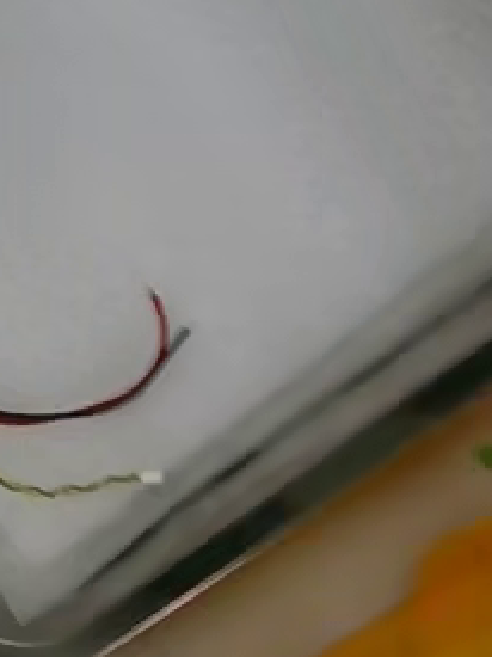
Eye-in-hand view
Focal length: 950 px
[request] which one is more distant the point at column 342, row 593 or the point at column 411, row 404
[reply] point at column 342, row 593
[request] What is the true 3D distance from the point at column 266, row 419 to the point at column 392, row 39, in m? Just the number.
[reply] 0.100
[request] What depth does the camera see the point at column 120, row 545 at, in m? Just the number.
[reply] 0.264
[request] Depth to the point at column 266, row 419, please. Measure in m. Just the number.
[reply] 0.252
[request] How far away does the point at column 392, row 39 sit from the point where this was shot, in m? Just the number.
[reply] 0.225
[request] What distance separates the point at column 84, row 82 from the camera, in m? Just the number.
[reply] 0.239
